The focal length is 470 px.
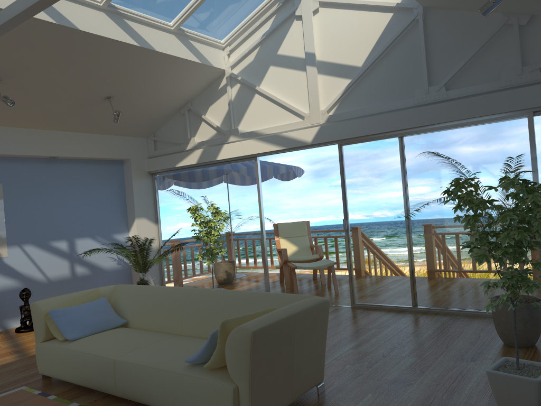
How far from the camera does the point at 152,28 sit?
559 centimetres

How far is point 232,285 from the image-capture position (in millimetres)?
6803

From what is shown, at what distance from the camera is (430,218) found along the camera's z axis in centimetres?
501

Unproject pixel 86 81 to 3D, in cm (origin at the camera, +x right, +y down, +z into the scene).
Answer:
(-222, -147, 566)

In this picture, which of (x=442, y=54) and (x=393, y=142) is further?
(x=393, y=142)

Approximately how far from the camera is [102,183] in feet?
23.5

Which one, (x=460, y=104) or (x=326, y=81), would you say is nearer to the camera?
(x=460, y=104)

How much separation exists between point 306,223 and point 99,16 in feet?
14.9

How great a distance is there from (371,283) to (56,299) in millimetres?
3342

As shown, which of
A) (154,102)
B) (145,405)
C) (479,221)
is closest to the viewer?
(479,221)

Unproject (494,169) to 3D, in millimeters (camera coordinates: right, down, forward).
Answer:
(2209, -326, 4626)

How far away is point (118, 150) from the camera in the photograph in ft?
23.7

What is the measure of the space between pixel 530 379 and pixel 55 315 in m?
3.39

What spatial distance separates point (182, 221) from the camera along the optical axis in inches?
290

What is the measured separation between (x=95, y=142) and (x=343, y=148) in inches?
145

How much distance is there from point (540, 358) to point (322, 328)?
67.3 inches

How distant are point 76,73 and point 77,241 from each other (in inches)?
98.8

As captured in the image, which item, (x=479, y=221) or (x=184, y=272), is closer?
(x=479, y=221)

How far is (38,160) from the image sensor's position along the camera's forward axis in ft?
21.0

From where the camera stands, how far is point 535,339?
3.70m

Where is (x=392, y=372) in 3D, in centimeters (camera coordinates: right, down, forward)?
(90, 125, 343)

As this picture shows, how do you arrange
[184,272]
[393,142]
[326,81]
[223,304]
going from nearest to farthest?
[223,304] < [393,142] < [326,81] < [184,272]

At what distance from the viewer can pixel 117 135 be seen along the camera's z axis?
7.21m
